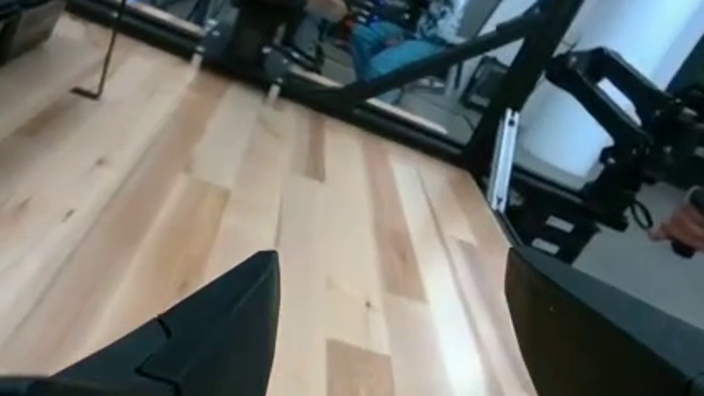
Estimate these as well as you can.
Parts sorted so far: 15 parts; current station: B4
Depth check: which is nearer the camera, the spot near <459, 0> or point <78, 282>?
Point <78, 282>
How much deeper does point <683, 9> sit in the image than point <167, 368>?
316.9 cm
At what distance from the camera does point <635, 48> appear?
340.0 cm
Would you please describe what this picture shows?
A wooden surface made of light and brown planks is seen between two dark gripper fingers, with a black metal frame and other equipment in the background.
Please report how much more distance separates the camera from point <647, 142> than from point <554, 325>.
70.2 cm
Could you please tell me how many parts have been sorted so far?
So far, 15 parts have been sorted.
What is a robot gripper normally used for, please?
Grasping and holding objects.
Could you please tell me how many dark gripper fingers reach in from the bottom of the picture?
There are two dark gripper fingers.
